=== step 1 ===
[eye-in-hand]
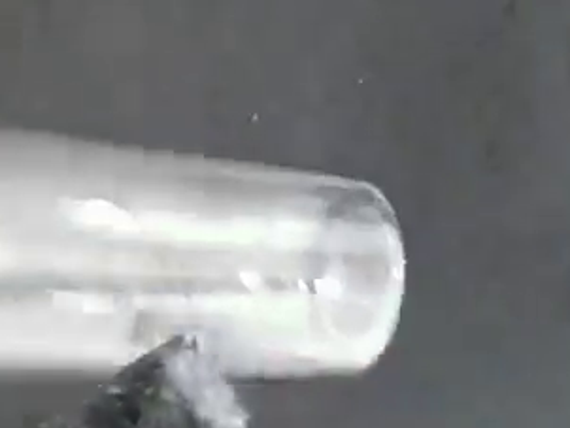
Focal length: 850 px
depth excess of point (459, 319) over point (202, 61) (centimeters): 5.5
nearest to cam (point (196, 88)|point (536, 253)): point (196, 88)
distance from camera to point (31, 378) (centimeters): 19.0
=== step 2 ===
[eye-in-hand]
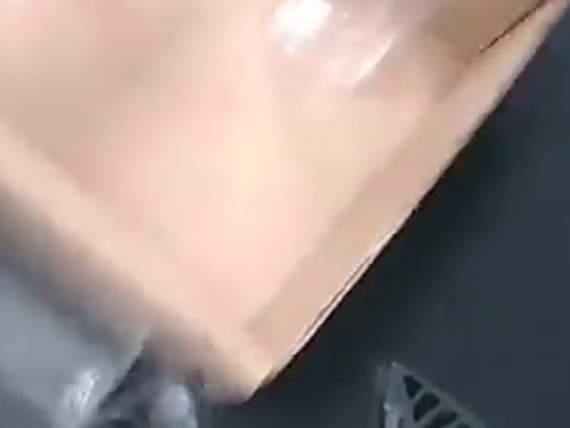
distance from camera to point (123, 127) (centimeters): 23.9
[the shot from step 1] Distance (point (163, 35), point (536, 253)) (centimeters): 12.1
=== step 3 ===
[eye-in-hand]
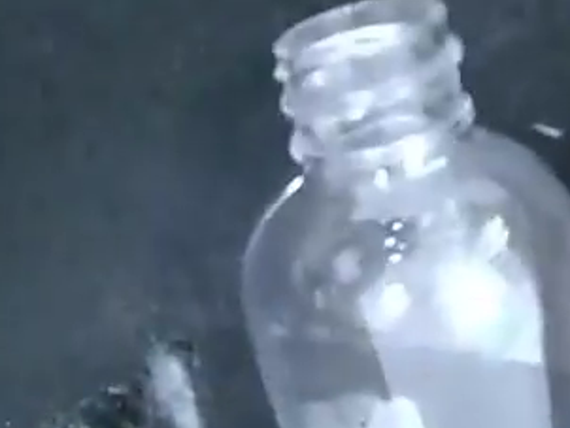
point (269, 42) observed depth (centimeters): 11.5
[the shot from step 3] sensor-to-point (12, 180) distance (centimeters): 12.5
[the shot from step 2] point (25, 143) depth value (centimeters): 23.0
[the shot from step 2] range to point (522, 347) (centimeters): 26.2
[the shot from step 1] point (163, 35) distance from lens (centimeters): 17.3
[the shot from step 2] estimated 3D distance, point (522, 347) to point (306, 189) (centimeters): 8.3
